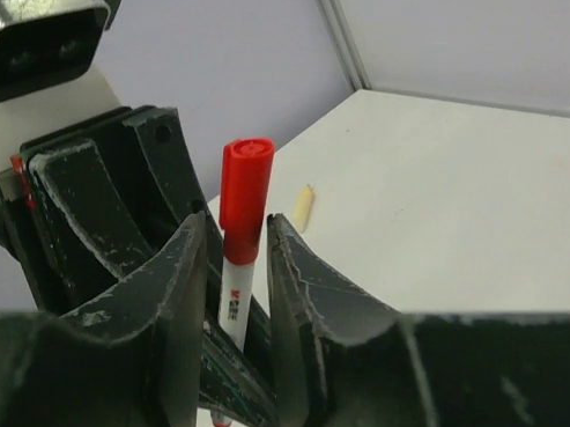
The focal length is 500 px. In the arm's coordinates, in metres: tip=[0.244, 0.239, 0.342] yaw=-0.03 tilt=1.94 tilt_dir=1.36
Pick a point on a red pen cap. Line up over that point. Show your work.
Red pen cap: pixel (249, 153)
Where the gripper would land: below the picture
Offset right in the picture ≈ 0.015 m
Offset up in the picture ≈ -0.007 m (measured in the arm's xy plane; from this camera angle, the point appears above the landing spot)
Picture right, in the arm's axes = (cos(yaw), sin(yaw)) = (cos(-0.03), sin(-0.03)) = (1.000, -0.030)
Picture up, in the arm's axes = (-sin(yaw), cos(yaw)) = (0.030, 1.000)
Move = offset right · picture right + offset up · picture up = 0.015 · (1.000, -0.030) + (-0.007) · (0.030, 1.000) = (0.015, -0.007) m
Target = tip + move = (0.244, 0.239) + (0.015, -0.007) = (0.259, 0.232) m
Distance to move = √(0.015² + (-0.007)²) = 0.017 m
Lined up before moving (within 0.02 m)? 0.017 < 0.02, so yes
